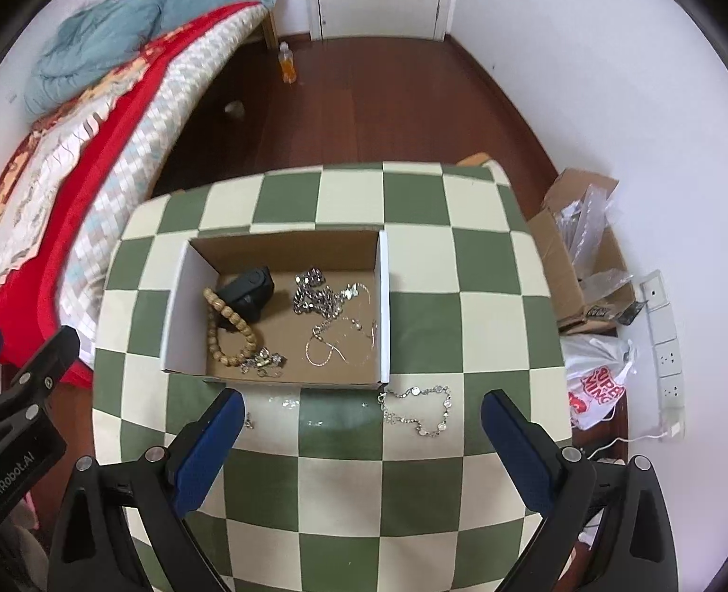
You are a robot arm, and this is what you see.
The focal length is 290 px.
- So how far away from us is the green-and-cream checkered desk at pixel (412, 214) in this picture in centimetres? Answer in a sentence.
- It's roughly 31.9 centimeters from the lens.
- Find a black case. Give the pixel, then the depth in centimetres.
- (248, 293), 23.0 centimeters
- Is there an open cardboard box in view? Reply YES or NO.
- YES
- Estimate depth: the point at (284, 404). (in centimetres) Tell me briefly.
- About 24.7 centimeters.
